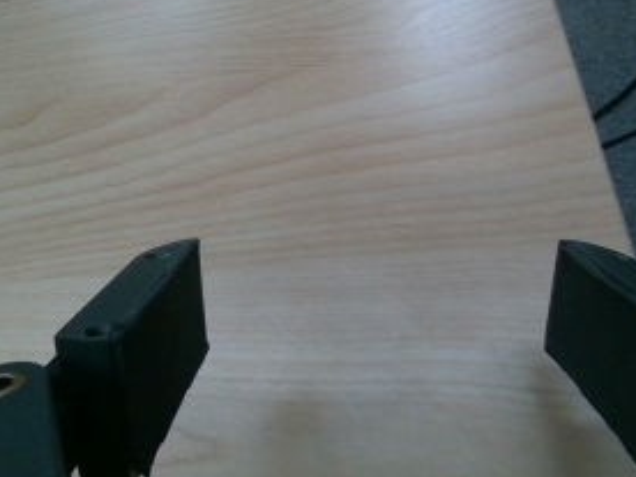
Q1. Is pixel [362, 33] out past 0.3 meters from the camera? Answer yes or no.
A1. No

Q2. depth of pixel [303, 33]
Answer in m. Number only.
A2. 0.201

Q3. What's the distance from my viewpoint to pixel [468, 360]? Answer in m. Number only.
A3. 0.118

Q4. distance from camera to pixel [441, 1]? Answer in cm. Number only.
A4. 19.3

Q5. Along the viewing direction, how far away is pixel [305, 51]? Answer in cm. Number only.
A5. 19.4

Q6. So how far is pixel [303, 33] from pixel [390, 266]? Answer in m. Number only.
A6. 0.113

